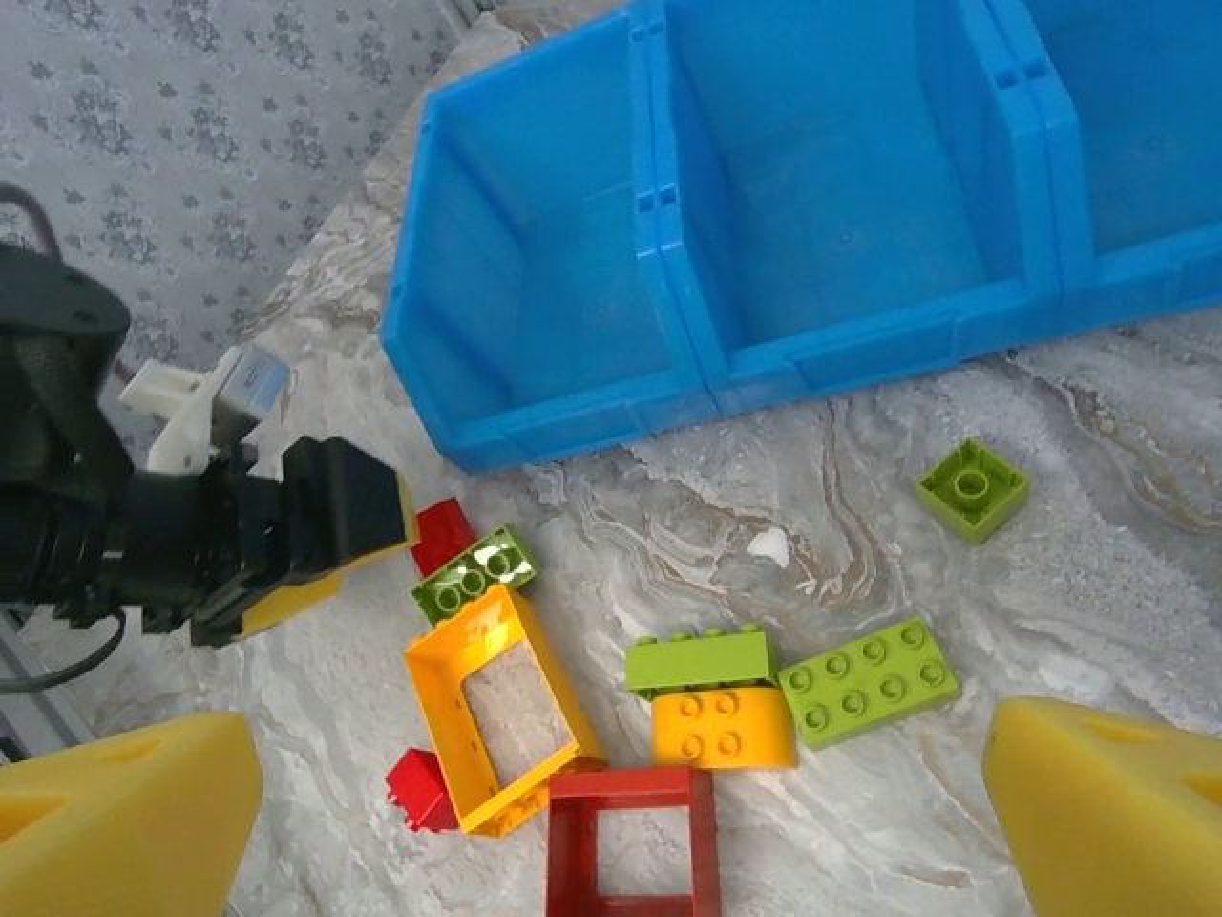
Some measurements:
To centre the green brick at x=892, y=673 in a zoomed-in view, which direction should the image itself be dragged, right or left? left
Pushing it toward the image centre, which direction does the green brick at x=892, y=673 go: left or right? left
